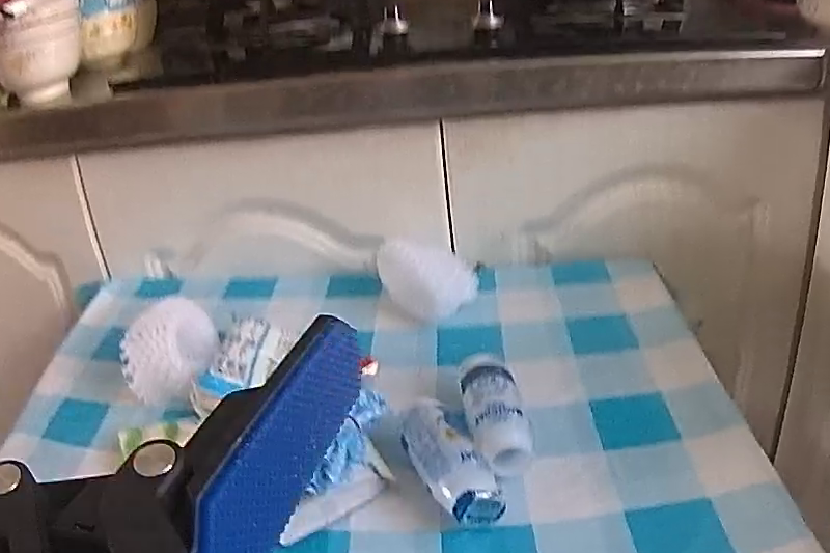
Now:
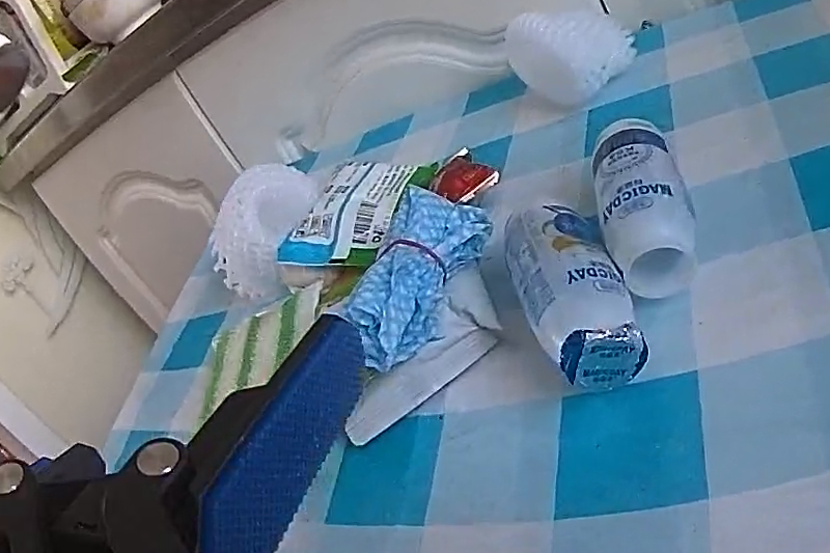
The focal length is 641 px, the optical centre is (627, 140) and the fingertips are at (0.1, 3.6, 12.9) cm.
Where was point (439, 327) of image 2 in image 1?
[350, 471]
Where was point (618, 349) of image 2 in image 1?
[492, 504]
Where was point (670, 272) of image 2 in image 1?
[513, 461]
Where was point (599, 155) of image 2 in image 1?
[468, 376]
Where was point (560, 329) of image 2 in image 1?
[454, 489]
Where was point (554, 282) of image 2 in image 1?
[450, 459]
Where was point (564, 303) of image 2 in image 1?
[458, 474]
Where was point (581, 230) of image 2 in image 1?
[456, 425]
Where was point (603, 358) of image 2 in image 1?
[481, 509]
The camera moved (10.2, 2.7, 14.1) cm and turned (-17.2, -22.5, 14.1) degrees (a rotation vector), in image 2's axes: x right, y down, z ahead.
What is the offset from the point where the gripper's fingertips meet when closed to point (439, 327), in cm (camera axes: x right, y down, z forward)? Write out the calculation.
In image 1: (350, 471)
Lens distortion: too large to triangulate
Depth by eye ≈ 27.2 cm
Right of the camera ≈ -8.5 cm
Down from the camera ≈ 8.5 cm
From the fingertips = (right, down, depth) − fingertips = (-8.5, 8.5, 27.2) − (0.1, 3.6, 12.9) = (-8.6, 4.9, 14.3) cm
Between the fingers? no
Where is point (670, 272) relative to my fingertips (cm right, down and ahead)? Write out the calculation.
In image 1: (513, 461)
Lens distortion: large, but it mostly cancels out here
Without the rotation = (513, 461) rotated by (17.2, 22.5, -14.1) degrees = (820, 237)
Parallax in x = 820 − 670 = 150 px
Pixels from centre = 820 − 627 = 193 px
Depth = (focal length × move right − pixels from centre × move ahead) / parallax = (641 × 10.2 − 193 × 14.1) / 150 = (6538.2 − 2721.3) / 150 = 3816.9 / 150 = 25.4 cm
Right of the camera = (x − centre x) × depth / focal length = (670 − 627) × 25.4 / 641 = 1.7 cm
Down from the camera = (y − centre y) × depth / focal length = (272 − 140) × 25.4 / 641 = 5.2 cm
From the fingertips = (right, down, depth) − fingertips = (1.7, 5.2, 25.4) − (0.1, 3.6, 12.9) = (1.6, 1.6, 12.5) cm
Between the fingers? no
